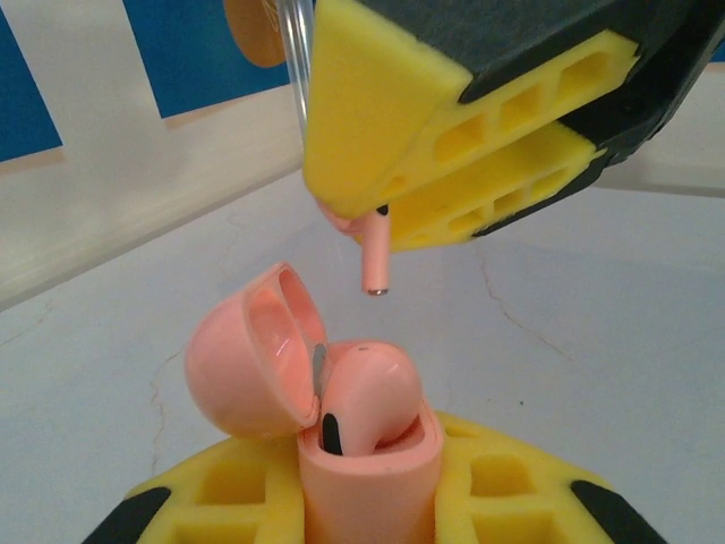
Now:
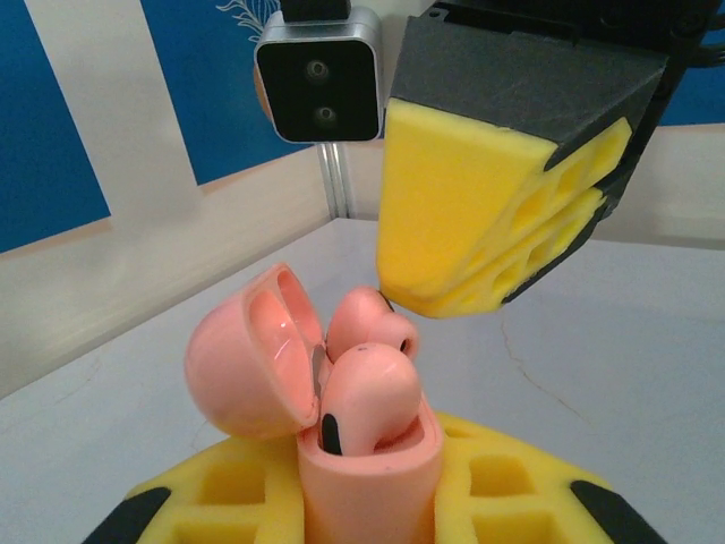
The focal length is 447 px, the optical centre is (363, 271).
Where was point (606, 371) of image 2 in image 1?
[590, 311]
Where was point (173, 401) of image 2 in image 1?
[131, 341]
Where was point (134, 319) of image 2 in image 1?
[93, 260]
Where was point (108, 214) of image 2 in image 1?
[59, 144]
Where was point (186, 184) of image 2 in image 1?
[150, 118]
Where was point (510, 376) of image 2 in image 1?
[490, 316]
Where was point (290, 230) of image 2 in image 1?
[265, 174]
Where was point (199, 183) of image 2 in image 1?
[163, 115]
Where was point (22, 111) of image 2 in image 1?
out of view
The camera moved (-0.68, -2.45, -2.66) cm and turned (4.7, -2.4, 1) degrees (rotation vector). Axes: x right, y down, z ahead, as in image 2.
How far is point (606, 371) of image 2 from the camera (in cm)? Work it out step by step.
In image 1: (590, 311)
Lens distortion: small
Without the rotation = (590, 311) rotated by (-4.7, 2.4, -1) degrees = (618, 345)
Parallax in y = 345 - 371 = -26 px
Pixels from centre = 345 - 271 = 74 px
Depth = (focal length · move down - pixels from centre · move ahead) / parallax = (447 · (-2.45) - 74 · (-2.66)) / (-26) = (-1095.15 - (-196.84)) / (-26) = -898.31 / (-26) = 34.6 cm
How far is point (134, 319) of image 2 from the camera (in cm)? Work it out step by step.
In image 1: (93, 260)
Lens distortion: small
Without the rotation = (93, 260) rotated by (-4.7, 2.4, -1) degrees = (118, 301)
Parallax in y = 301 - 319 = -18 px
Pixels from centre = 301 - 271 = 30 px
Depth = (focal length · move down - pixels from centre · move ahead) / parallax = (447 · (-2.45) - 30 · (-2.66)) / (-18) = (-1095.15 - (-79.8)) / (-18) = -1015.35 / (-18) = 56.4 cm
